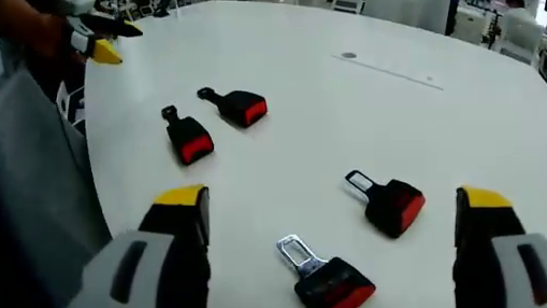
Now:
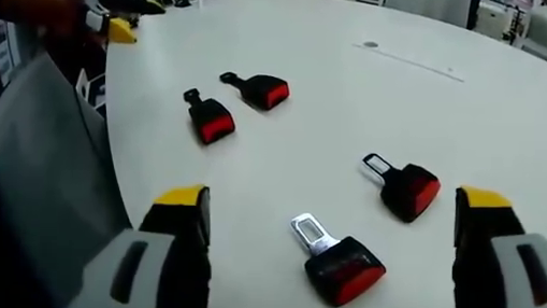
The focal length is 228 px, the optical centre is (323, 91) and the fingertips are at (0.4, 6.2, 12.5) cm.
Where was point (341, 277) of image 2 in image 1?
[331, 297]
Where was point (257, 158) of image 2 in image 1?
[237, 179]
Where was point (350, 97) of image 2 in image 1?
[330, 111]
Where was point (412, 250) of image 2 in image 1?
[400, 266]
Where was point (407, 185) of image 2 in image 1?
[392, 202]
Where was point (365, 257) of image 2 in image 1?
[354, 277]
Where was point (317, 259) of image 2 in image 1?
[306, 280]
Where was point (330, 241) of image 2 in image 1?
[317, 262]
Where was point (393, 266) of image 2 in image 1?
[382, 283]
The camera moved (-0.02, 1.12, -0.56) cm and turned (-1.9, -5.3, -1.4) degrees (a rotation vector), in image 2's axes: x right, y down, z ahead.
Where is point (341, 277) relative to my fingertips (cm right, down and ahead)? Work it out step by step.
In image 1: (331, 297)
Lens distortion: too large to triangulate
Depth by eye ≈ 11.9 cm
Right of the camera ≈ 1.2 cm
Down from the camera ≈ 13.0 cm
Offset = (right, down, depth) - fingertips = (1.2, 13.0, 11.9) - (0.4, 6.2, 12.5) = (0.8, 6.8, -0.6) cm
Between the fingers? no
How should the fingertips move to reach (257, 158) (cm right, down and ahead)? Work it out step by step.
In image 1: (237, 179)
Lens distortion: too large to triangulate
Depth by eye ≈ 24.7 cm
Right of the camera ≈ -7.7 cm
Down from the camera ≈ 7.8 cm
Offset = (right, down, depth) - fingertips = (-7.7, 7.8, 24.7) - (0.4, 6.2, 12.5) = (-8.1, 1.6, 12.2) cm
Between the fingers? no
